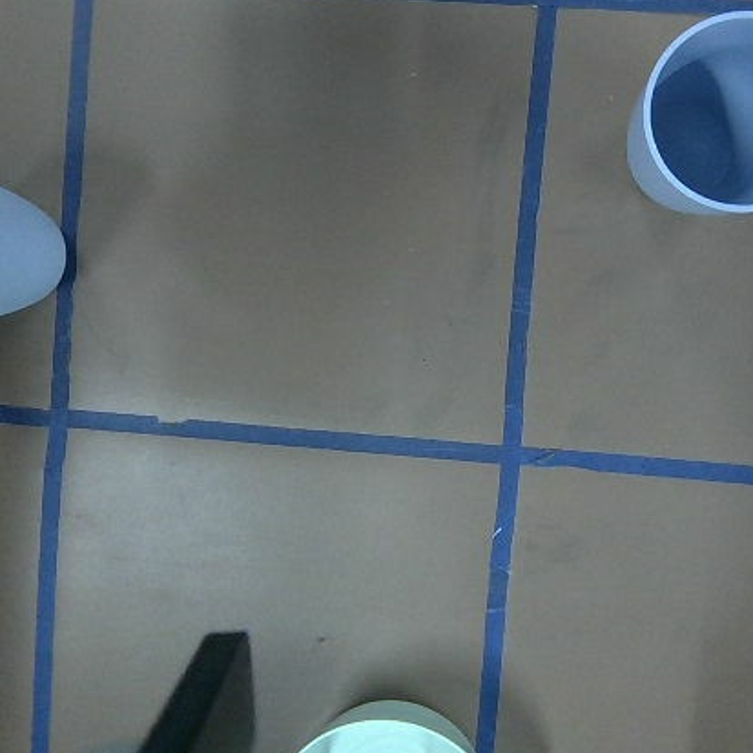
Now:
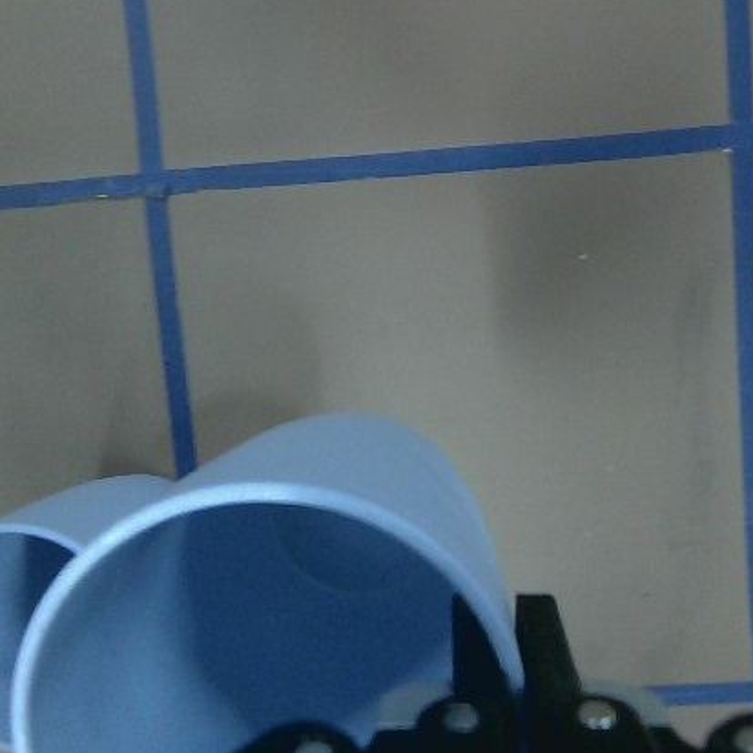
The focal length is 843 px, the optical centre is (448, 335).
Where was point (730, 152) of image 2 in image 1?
[538, 8]
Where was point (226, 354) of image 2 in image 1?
[121, 112]
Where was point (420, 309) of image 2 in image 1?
[279, 98]
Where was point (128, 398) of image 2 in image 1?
[37, 137]
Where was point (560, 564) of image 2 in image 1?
[361, 323]
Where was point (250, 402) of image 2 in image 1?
[133, 154]
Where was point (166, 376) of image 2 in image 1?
[70, 123]
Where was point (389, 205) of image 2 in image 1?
[267, 11]
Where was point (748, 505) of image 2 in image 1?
[516, 296]
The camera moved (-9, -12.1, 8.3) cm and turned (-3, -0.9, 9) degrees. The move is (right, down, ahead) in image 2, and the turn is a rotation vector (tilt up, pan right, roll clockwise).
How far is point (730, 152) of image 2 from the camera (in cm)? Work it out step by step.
In image 1: (538, 8)
Lens distortion: small
With the camera's turn undone = (538, 8) rotated by (3, 0.9, -9) degrees = (496, -56)
Disparity in x = 496 - 730 = -234 px
Pixels from centre = 496 - 448 = 48 px
Depth = (focal length * move right - pixels from centre * move ahead) / disparity = (843 * (-9) - 48 * 8.3) / (-234) = (-7587 - 398.4) / (-234) = -7985.4 / (-234) = 34.1 cm
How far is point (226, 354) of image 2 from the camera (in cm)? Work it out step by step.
In image 1: (121, 112)
Lens distortion: small
With the camera's turn undone = (121, 112) rotated by (3, 0.9, -9) degrees = (97, 119)
Disparity in y = 119 - 354 = -235 px
Pixels from centre = 119 - 335 = -216 px
Depth = (focal length * move down - pixels from centre * move ahead) / disparity = (843 * (-12.1) - (-216) * 8.3) / (-235) = (-10200.3 - (-1792.8)) / (-235) = -8407.5 / (-235) = 35.8 cm
